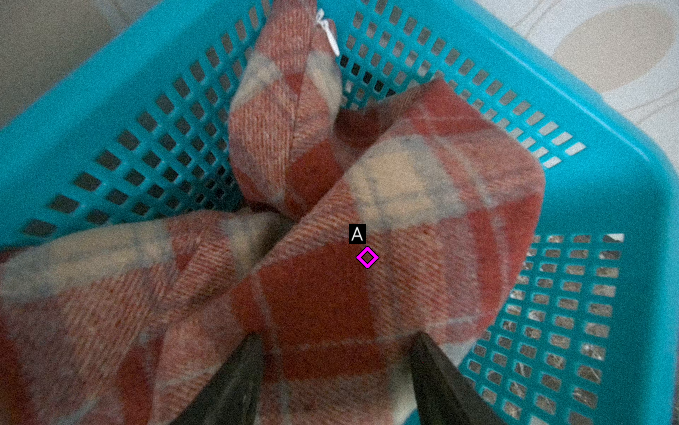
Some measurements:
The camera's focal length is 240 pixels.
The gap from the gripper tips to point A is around 3.7 cm.
